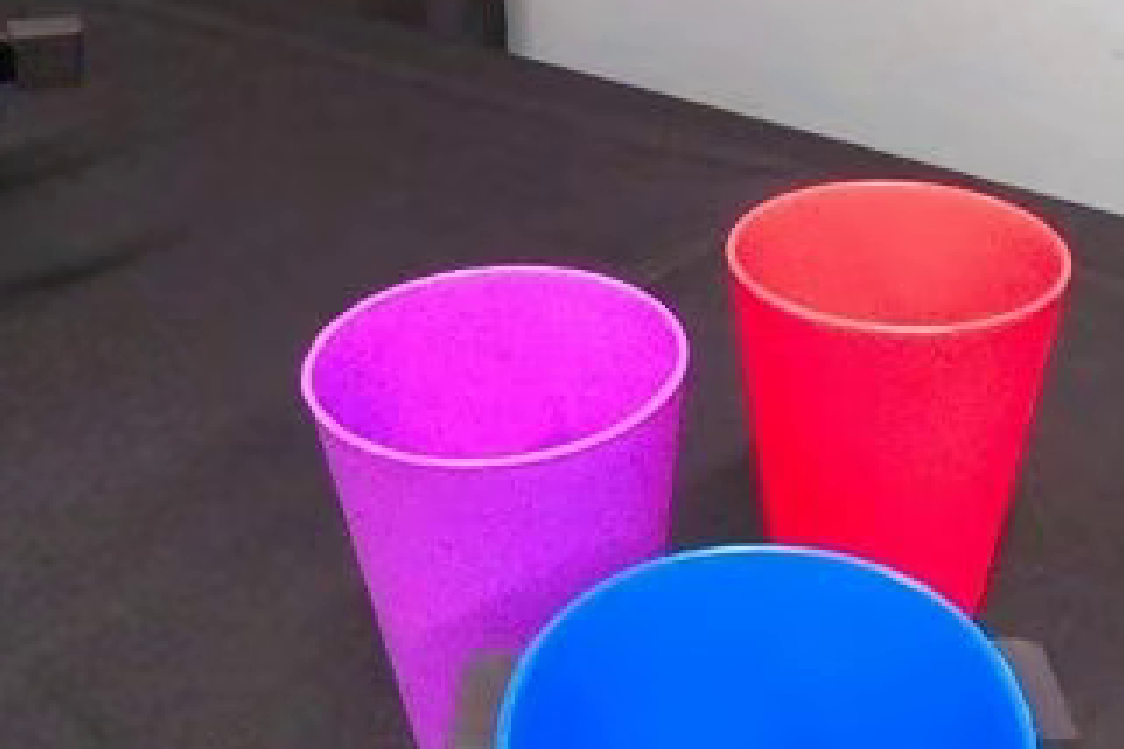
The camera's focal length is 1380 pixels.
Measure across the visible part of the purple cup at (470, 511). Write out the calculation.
Physical size ≈ 5.6 cm
Edges: (354, 550), (676, 445)
Apparent size = √((676 - 354)² + (550 - 445)²) = 339 px
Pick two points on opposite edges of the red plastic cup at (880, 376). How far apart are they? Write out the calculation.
Physical size ≈ 5.5 cm
Edges: (738, 339), (1030, 416)
Apparent size = √((1030 - 738)² + (416 - 339)²) = 302 px
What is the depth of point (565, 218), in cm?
46.7
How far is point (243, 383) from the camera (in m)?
0.38
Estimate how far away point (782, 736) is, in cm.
18.3
